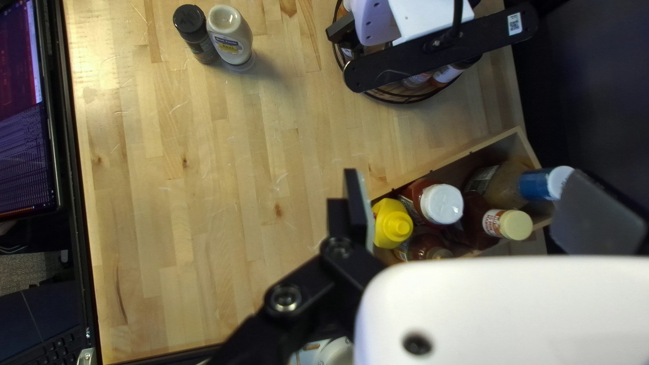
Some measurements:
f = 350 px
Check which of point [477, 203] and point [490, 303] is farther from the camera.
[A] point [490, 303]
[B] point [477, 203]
B
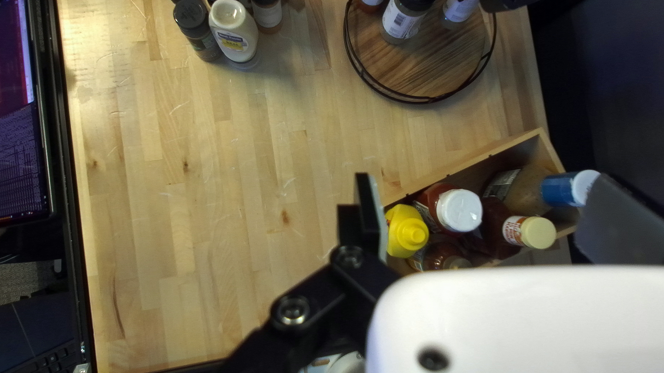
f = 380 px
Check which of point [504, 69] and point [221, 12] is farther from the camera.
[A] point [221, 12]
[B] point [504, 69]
B
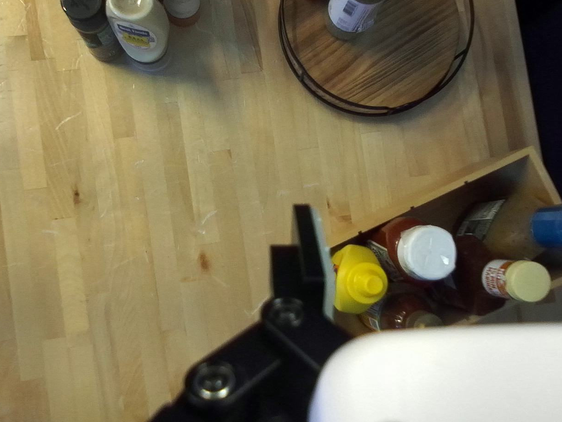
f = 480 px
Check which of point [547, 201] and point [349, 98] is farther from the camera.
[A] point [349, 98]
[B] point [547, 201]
A
